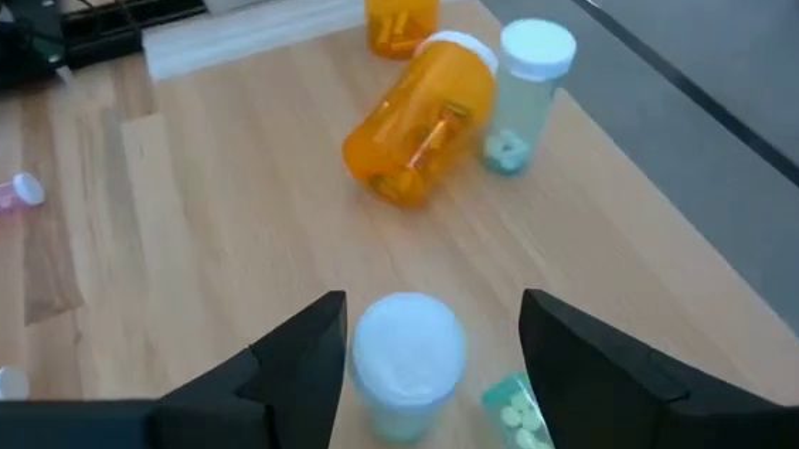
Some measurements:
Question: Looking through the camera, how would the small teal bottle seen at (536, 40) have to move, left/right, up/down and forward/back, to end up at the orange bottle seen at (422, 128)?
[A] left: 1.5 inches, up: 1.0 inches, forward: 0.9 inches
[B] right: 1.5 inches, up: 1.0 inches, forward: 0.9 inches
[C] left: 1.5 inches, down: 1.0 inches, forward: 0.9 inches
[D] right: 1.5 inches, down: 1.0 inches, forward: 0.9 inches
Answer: C

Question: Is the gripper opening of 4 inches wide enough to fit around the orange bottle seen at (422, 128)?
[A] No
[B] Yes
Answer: B

